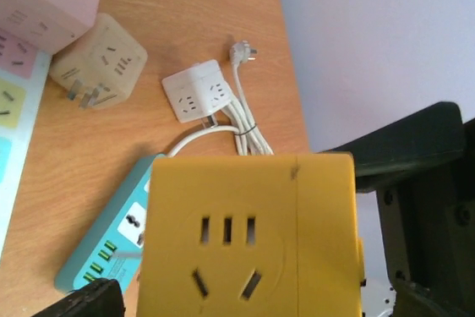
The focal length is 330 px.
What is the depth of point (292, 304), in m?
0.083
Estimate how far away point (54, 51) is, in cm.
26.5
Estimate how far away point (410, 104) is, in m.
0.664
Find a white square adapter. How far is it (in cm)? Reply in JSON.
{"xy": [199, 91], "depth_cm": 37.7}
